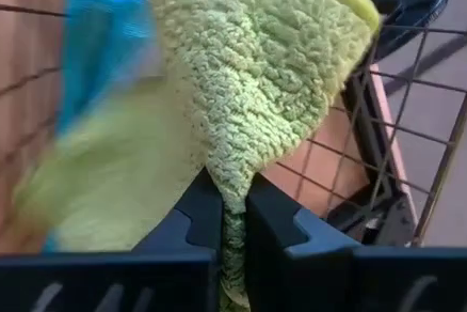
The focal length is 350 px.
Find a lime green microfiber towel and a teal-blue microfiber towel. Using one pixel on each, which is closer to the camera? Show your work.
Lime green microfiber towel: at (260, 66), depth ≈ 9.2 cm
Teal-blue microfiber towel: at (97, 34), depth ≈ 20.3 cm
Depths: 9.2 < 20.3
Answer: lime green microfiber towel
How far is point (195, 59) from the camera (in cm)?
9.3
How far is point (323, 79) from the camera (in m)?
0.094
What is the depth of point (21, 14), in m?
0.209
